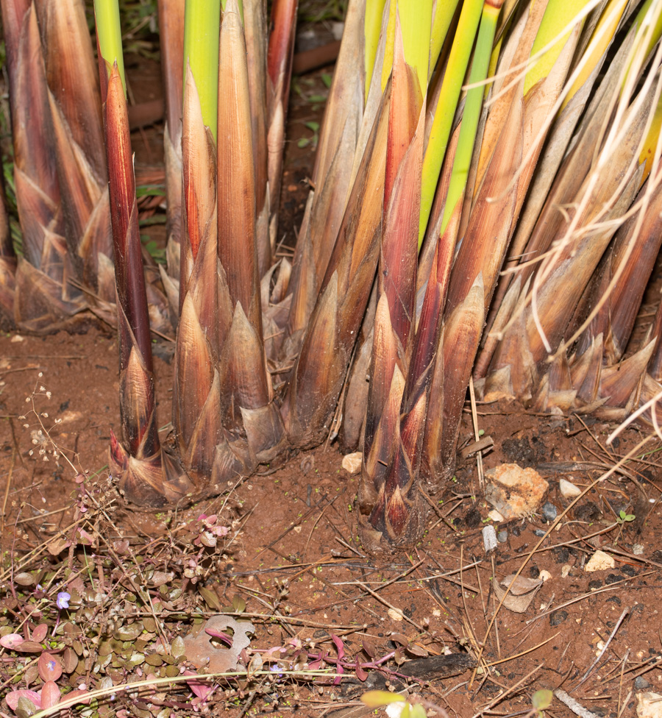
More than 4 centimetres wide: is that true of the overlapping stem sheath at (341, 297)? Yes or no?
no
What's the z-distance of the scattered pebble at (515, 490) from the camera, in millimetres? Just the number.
607
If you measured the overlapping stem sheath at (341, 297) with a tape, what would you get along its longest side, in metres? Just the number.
0.199
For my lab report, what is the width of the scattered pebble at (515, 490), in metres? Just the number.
0.033
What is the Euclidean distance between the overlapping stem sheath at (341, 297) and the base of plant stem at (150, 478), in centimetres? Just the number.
14.5
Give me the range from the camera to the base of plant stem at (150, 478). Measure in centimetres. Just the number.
59.1
